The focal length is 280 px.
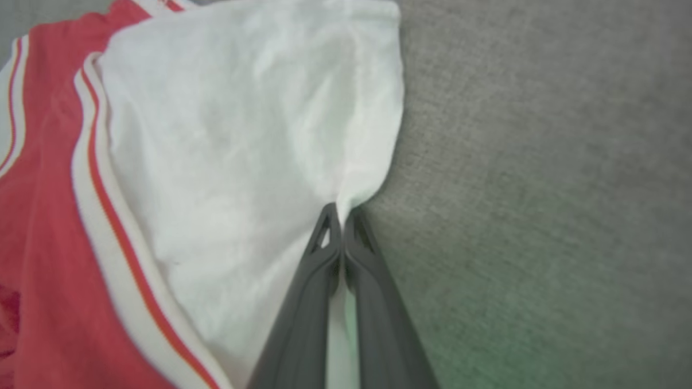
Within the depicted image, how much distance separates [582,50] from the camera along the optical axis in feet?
0.28

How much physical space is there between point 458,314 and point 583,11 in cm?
10.2

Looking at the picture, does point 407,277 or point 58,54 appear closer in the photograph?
point 407,277

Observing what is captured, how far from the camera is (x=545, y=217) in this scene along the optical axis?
0.272 feet

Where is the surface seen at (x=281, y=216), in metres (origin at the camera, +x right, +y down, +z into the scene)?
(-0.022, 0.008, 0.097)

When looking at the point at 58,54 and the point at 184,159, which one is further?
the point at 58,54

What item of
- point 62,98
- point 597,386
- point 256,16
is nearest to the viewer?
point 597,386

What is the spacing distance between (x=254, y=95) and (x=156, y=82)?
0.04m

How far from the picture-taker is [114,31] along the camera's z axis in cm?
11.8

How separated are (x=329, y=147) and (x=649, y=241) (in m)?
0.10

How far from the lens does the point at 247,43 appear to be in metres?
0.10

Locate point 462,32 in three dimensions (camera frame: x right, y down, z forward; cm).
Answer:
(3.8, -5.3, 9.2)

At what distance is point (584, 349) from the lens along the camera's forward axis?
0.08 metres

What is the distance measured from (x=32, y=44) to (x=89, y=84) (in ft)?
0.20

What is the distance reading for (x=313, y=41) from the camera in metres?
0.10

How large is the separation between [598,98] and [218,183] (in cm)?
12.6

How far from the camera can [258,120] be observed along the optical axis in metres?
0.10

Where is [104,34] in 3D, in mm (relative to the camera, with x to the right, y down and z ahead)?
(-109, -73, 120)

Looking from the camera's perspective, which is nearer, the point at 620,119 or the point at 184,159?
the point at 620,119

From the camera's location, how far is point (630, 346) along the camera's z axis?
0.08 m

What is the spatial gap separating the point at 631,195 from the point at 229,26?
0.14 metres

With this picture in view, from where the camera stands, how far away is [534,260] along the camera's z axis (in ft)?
0.27

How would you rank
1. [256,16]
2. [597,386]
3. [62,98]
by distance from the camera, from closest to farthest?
[597,386], [256,16], [62,98]
